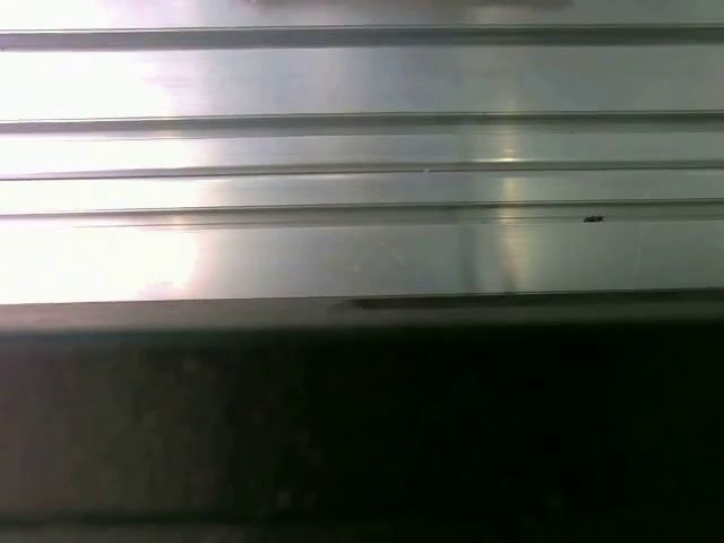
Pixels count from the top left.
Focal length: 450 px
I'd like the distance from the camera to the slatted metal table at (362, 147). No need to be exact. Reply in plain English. It's 0.20 m away.
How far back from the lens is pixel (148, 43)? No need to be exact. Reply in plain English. Around 0.20 m.
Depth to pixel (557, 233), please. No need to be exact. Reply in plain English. 0.21 m from the camera.
